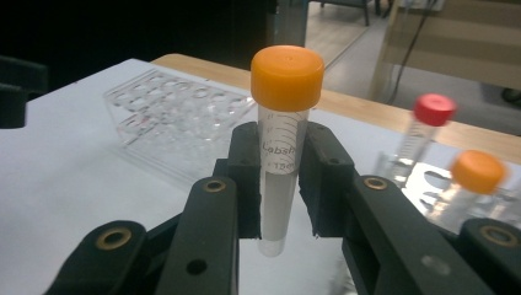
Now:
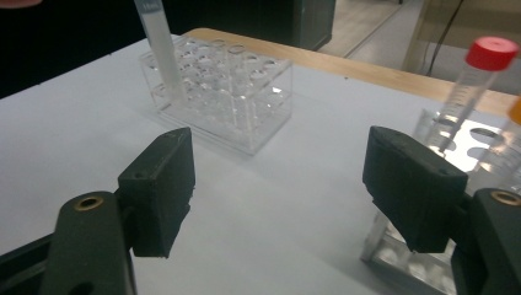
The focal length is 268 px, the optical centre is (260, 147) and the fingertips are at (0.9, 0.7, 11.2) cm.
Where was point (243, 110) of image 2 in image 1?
[210, 150]
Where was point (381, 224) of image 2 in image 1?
[343, 269]
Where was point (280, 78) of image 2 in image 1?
[247, 116]
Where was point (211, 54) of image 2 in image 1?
[179, 91]
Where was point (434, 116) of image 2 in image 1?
[390, 159]
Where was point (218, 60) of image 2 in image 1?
[184, 98]
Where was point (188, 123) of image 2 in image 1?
[155, 158]
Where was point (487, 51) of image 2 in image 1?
[429, 109]
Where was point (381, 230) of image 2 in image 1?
[343, 276]
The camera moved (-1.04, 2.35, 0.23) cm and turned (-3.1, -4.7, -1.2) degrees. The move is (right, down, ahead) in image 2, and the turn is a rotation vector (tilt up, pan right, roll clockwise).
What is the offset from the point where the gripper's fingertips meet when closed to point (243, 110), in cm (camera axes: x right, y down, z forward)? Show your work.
In image 1: (210, 150)
Lens distortion: small
With the camera's turn undone = (210, 150) rotated by (3.1, 4.7, 1.2) degrees = (233, 135)
Disparity in y = 135 - 110 = 25 px
Pixels from centre = 135 - 147 = -12 px
Depth = (focal length * move down - pixels from centre * move ahead) / disparity = (268 * 2.35 - (-12) * 0.23) / 25 = (629.8 - (-2.76)) / 25 = 632.56 / 25 = 25.3 cm
Right of the camera = (x - centre x) * depth / focal length = (243 - 260) * 25.3 / 268 = -1.6 cm
Down from the camera = (y - centre y) * depth / focal length = (110 - 147) * 25.3 / 268 = -3.5 cm
Offset = (right, down, depth) - fingertips = (-1.6, -3.5, 25.3) - (0.9, 0.7, 11.2) = (-2.5, -4.2, 14.1) cm
Between the fingers? no
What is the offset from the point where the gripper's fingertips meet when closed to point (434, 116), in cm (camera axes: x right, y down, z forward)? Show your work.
In image 1: (390, 159)
Lens distortion: small
With the camera's turn undone = (390, 159) rotated by (3.1, 4.7, 1.2) degrees = (418, 148)
Disparity in y = 148 - 116 = 32 px
Pixels from centre = 148 - 147 = 1 px
Depth = (focal length * move down - pixels from centre * move ahead) / disparity = (268 * 2.35 - 1 * 0.23) / 32 = (629.8 - 0.23) / 32 = 629.57 / 32 = 19.7 cm
Right of the camera = (x - centre x) * depth / focal length = (434 - 260) * 19.7 / 268 = 12.8 cm
Down from the camera = (y - centre y) * depth / focal length = (116 - 147) * 19.7 / 268 = -2.3 cm
Offset = (right, down, depth) - fingertips = (12.8, -2.3, 19.7) - (0.9, 0.7, 11.2) = (11.9, -3.0, 8.5) cm
Between the fingers? no
